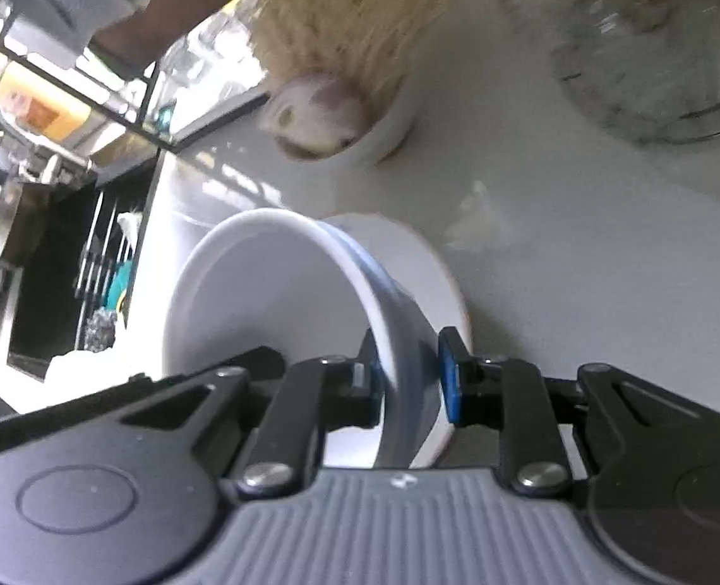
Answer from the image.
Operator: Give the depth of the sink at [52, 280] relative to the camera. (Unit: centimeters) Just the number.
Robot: 81.8
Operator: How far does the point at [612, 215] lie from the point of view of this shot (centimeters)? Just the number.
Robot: 24.5
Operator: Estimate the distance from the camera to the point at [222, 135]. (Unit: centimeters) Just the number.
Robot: 50.8
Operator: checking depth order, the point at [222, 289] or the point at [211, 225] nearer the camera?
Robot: point at [222, 289]
